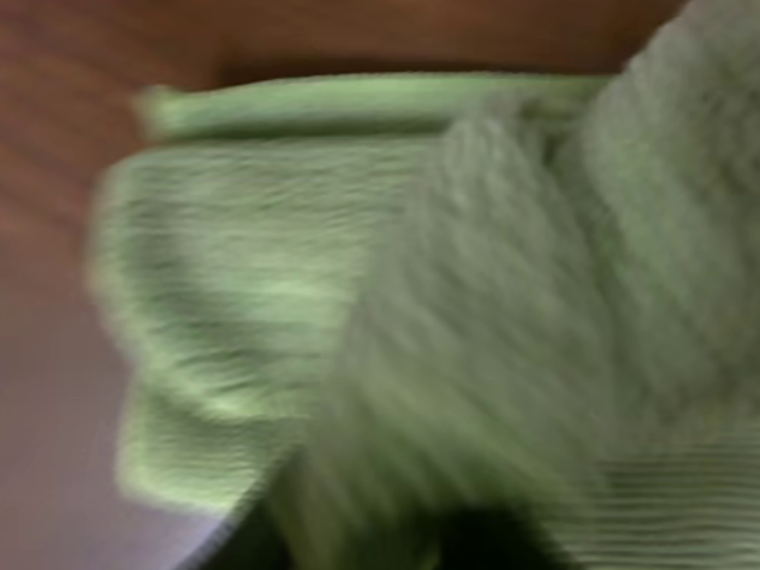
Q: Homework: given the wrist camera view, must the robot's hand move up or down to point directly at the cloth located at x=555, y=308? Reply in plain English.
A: In the wrist camera frame, the gripper points at the cloth by going up.
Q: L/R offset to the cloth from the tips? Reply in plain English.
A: The off-center distance of the cloth from the gripper centerline is 30 millimeters to the right.
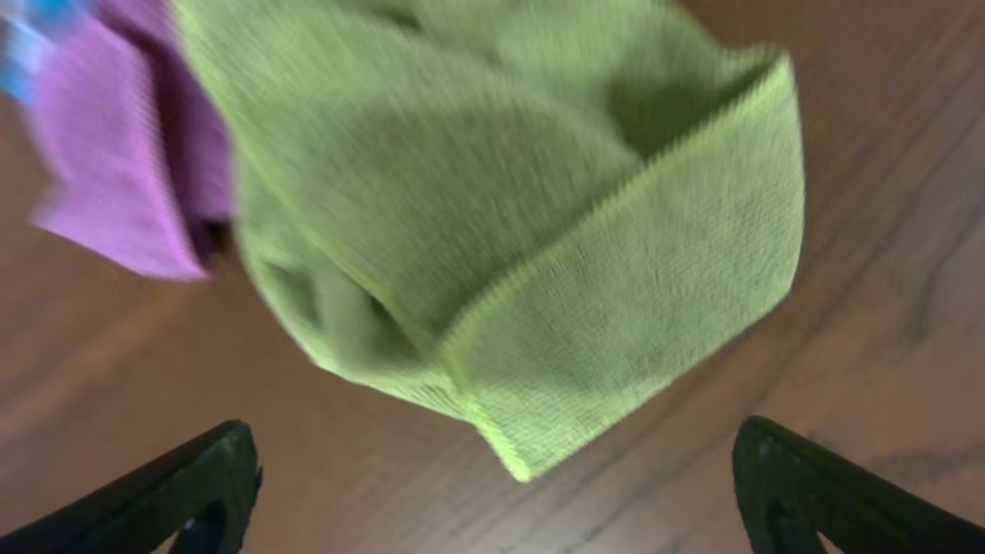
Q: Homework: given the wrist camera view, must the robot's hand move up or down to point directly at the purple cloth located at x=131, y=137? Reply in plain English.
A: In the wrist camera frame, the gripper points at the purple cloth by going up.
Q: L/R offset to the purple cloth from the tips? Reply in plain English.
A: The off-center distance of the purple cloth from the gripper centerline is 109 millimeters to the left.
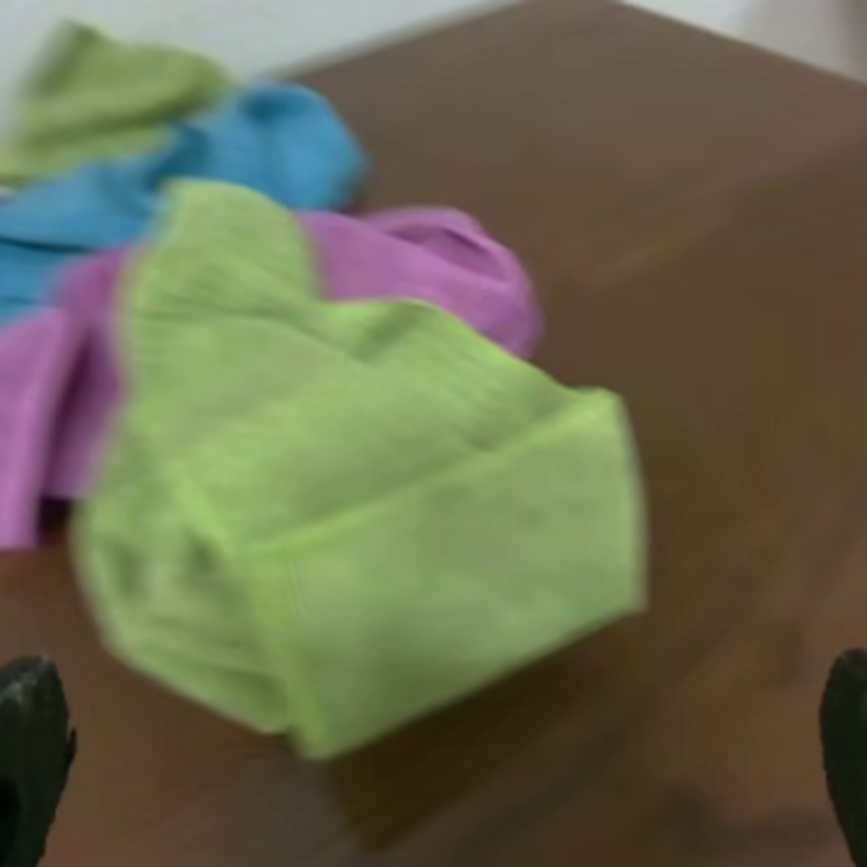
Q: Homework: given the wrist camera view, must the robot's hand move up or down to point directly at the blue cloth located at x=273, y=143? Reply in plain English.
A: In the wrist camera frame, the gripper points at the blue cloth located at x=273, y=143 by going up.
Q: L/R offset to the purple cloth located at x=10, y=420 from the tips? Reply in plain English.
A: The off-center distance of the purple cloth located at x=10, y=420 from the gripper centerline is 143 millimeters to the left.
